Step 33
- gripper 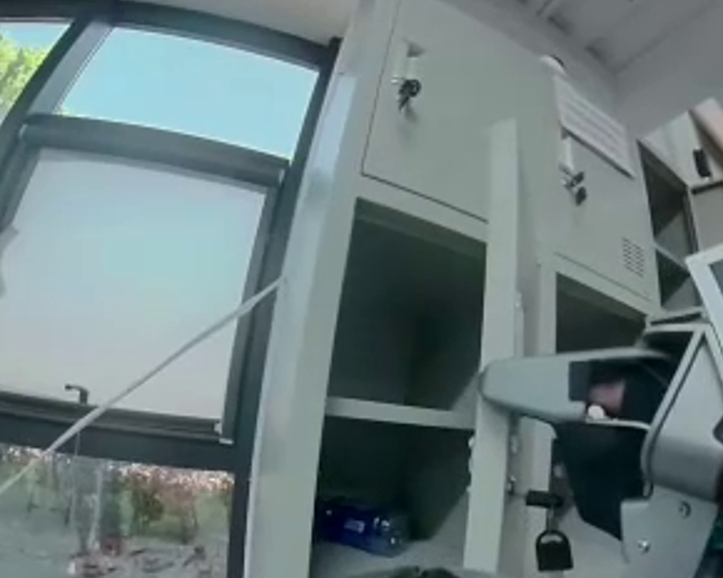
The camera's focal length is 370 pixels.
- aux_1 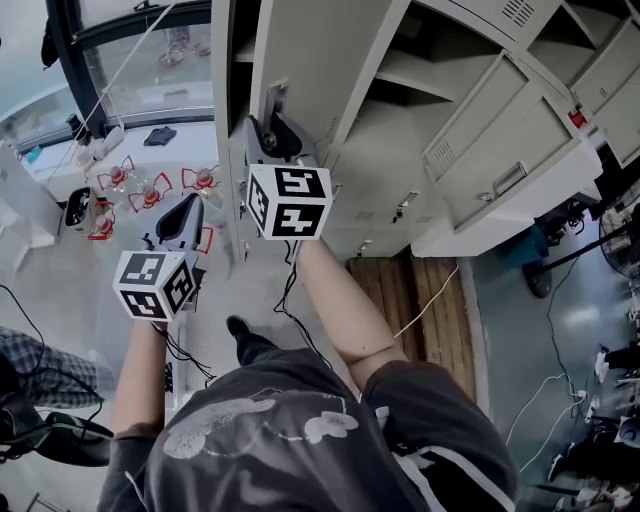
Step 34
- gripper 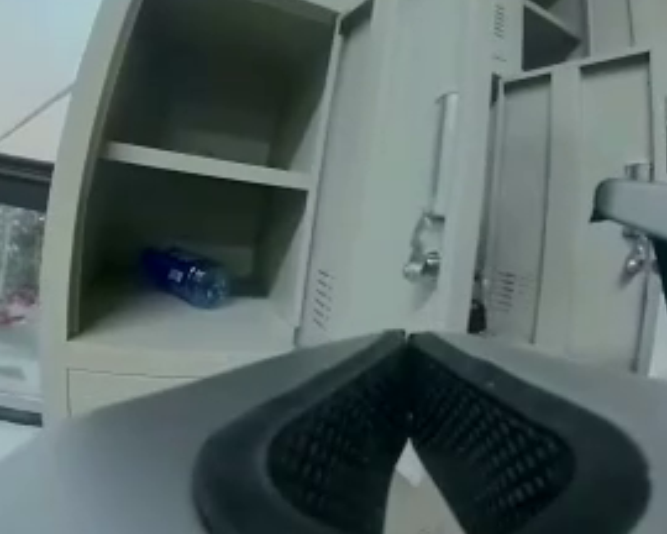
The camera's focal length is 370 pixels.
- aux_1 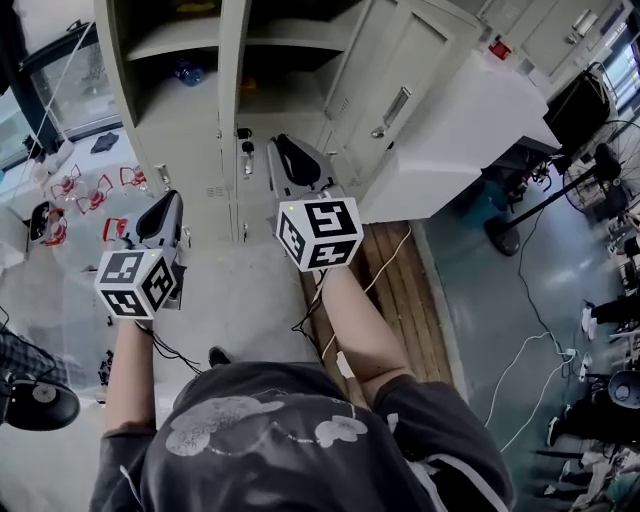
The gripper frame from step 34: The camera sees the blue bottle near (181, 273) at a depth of 579 mm.
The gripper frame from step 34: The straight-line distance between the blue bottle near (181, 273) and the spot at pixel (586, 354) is 579 mm.
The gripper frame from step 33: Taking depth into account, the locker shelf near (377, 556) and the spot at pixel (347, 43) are 1444 mm apart.
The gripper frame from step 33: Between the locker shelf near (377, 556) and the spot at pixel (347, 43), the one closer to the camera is the locker shelf near (377, 556).
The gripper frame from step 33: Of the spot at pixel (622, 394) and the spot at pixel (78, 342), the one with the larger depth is the spot at pixel (78, 342).
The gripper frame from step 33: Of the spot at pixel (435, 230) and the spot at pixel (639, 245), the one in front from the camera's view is the spot at pixel (435, 230).
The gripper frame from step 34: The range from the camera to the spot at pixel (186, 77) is 657 mm.
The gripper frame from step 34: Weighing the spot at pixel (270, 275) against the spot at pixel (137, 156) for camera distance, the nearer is the spot at pixel (137, 156).
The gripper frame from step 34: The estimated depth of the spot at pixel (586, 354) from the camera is 429 mm.
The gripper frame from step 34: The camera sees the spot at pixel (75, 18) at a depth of 847 mm.
